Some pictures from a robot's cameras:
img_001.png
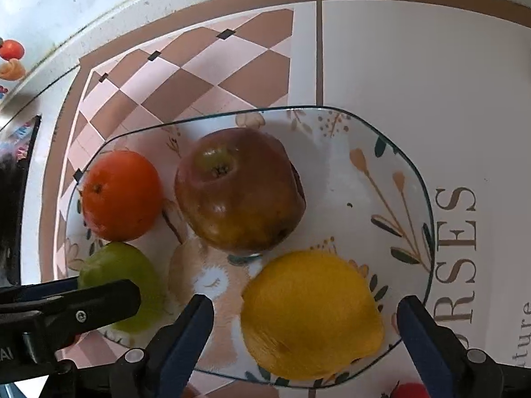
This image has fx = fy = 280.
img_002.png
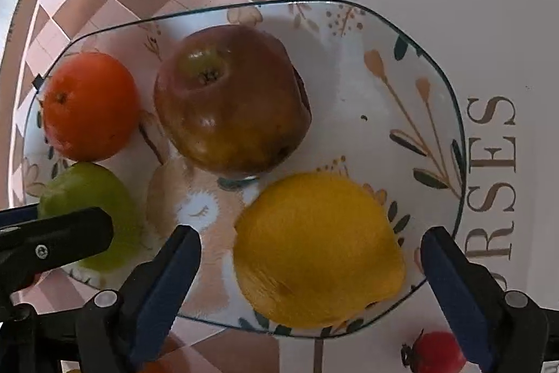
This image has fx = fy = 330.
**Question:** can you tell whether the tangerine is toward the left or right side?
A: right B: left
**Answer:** B

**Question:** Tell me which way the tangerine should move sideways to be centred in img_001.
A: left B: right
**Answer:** B

